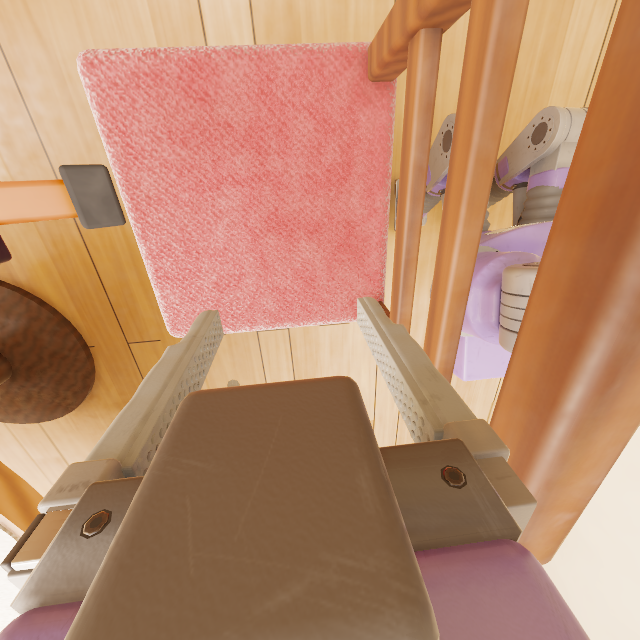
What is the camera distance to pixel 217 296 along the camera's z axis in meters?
0.537

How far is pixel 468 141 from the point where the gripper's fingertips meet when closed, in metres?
0.192

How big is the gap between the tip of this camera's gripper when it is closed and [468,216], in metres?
0.176

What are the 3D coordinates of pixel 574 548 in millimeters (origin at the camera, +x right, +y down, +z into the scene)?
(1272, 1142, 1392)

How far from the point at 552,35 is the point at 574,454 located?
1.257 metres

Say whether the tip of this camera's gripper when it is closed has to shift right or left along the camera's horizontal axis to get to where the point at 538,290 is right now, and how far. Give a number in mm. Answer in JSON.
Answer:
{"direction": "right", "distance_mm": 133}

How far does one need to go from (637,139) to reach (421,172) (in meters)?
0.247

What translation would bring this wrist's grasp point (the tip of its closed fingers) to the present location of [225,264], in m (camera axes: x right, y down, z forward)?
(-0.156, -0.100, 0.343)

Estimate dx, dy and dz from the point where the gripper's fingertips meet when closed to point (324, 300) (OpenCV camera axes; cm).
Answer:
(2.7, -3.7, 39.5)

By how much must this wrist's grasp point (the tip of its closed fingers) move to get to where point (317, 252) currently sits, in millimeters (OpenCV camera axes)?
(13, -123, 350)

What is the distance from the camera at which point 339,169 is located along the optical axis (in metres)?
0.460

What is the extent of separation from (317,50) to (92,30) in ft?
2.521

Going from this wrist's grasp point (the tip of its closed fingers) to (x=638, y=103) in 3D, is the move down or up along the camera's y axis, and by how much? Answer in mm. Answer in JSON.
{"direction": "up", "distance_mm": 74}

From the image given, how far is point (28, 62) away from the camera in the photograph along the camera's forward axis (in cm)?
73.7

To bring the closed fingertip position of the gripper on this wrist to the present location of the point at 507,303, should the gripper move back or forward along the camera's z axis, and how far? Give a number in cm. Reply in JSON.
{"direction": "forward", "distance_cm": 19.5}

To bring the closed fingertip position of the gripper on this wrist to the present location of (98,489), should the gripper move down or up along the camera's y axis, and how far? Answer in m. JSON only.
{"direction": "down", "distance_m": 0.037}

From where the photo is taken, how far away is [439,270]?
27.3 cm

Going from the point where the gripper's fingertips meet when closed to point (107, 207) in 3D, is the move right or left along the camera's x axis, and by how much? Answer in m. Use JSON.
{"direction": "left", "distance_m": 0.208}

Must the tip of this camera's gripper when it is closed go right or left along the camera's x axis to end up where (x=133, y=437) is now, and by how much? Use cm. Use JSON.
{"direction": "left", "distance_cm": 3.6}

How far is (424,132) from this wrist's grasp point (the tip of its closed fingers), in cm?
27.9
